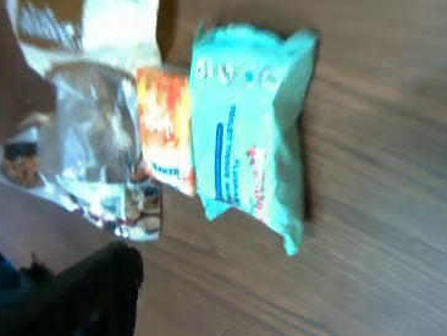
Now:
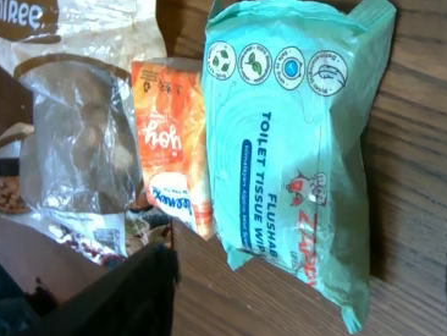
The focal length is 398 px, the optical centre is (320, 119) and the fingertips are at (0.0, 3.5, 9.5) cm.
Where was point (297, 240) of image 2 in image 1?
[252, 189]
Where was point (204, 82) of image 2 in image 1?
[191, 84]
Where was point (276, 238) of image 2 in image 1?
[238, 189]
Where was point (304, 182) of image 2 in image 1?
[256, 150]
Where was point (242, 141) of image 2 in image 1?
[217, 124]
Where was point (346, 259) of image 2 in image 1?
[284, 202]
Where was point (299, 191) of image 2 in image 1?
[253, 156]
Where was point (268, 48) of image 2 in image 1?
[234, 62]
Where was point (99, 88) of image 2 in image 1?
[108, 87]
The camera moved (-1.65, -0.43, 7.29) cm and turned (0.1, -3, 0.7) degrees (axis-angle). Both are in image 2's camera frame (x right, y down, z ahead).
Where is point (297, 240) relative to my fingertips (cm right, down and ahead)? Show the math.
Match in image 1: (252, 189)
Lens distortion: small
With the camera's turn undone = (252, 189) rotated by (-0.1, 3, -0.7) degrees = (274, 190)
Disparity in y = 190 - 240 = -50 px
Pixels from centre = 190 - 119 = 71 px
Depth = (focal length × move down - pixels from centre × move ahead) / disparity = (398 × (-0.43) - 71 × 7.29) / (-50) = (-171.14 - 517.59) / (-50) = -688.73 / (-50) = 13.8 cm
Right of the camera = (x - centre x) × depth / focal length = (297 - 320) × 13.8 / 398 = -0.8 cm
Down from the camera = (y - centre y) × depth / focal length = (240 - 119) × 13.8 / 398 = 4.2 cm
From the fingertips = (right, down, depth) - fingertips = (-0.8, 4.2, 13.8) - (0.0, 3.5, 9.5) = (-0.8, 0.7, 4.3) cm
If I closed now, would that point be between the fingertips? no
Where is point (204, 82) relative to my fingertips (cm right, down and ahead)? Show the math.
Match in image 1: (191, 84)
Lens distortion: small
With the camera's turn undone = (191, 84) rotated by (-0.1, 3, -0.7) degrees = (213, 87)
Disparity in x = 213 - 204 = 9 px, too small to triangulate
Depth by eye ≈ 15.3 cm
Right of the camera = (x - centre x) × depth / focal length = (204 - 320) × 15.3 / 398 = -4.5 cm
Down from the camera = (y - centre y) × depth / focal length = (82 - 119) × 15.3 / 398 = -1.4 cm
From the fingertips = (right, down, depth) - fingertips = (-4.5, -1.4, 15.3) - (0.0, 3.5, 9.5) = (-4.5, -4.9, 5.8) cm
If I closed now, would that point be between the fingertips? no
